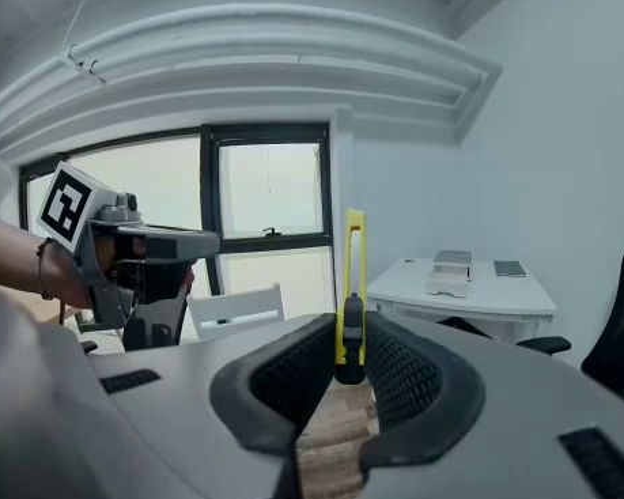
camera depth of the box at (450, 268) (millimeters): 879
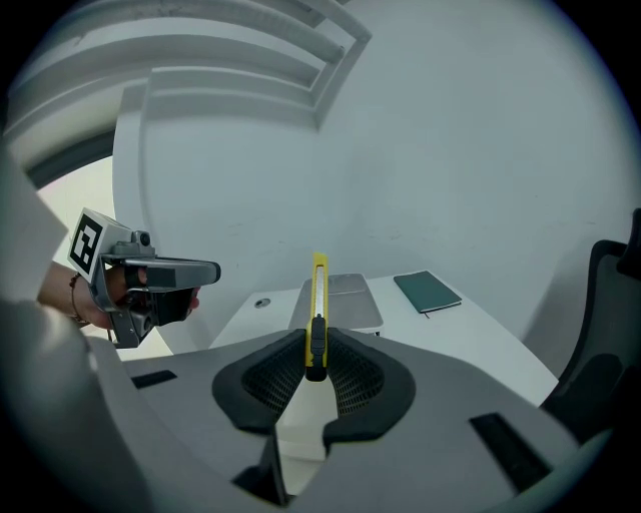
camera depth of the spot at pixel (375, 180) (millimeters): 676
